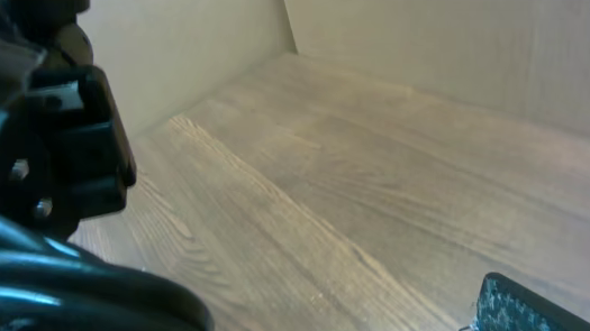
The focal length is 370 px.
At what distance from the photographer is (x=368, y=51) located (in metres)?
0.827

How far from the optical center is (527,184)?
1.641 ft

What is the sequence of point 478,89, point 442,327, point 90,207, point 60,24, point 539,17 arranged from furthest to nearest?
point 478,89 > point 539,17 > point 442,327 > point 60,24 > point 90,207

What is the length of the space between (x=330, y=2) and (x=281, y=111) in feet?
0.918

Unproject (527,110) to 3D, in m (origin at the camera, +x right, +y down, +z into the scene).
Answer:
(0.390, -0.092, 0.590)

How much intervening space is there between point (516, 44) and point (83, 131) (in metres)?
0.605

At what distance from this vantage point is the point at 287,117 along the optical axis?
822 mm

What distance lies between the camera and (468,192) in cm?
52.1

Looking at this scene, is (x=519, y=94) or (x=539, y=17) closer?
(x=539, y=17)

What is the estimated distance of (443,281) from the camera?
431mm

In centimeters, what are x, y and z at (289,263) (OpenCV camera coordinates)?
(-0.7, 13.7, 51.7)

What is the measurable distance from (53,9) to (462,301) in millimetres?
448

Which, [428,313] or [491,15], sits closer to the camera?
[428,313]

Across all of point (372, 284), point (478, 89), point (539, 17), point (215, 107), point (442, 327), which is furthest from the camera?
point (215, 107)

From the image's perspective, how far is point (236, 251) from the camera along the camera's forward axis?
562 millimetres

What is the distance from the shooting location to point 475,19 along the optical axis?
573 millimetres

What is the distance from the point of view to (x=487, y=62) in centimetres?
60.1

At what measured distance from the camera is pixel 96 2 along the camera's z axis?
2.663ft

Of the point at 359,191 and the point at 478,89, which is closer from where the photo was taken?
the point at 359,191

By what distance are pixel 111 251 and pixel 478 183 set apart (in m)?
0.612

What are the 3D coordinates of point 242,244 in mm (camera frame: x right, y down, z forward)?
(-81, 121, 571)

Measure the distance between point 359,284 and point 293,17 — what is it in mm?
780

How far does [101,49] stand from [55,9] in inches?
29.94
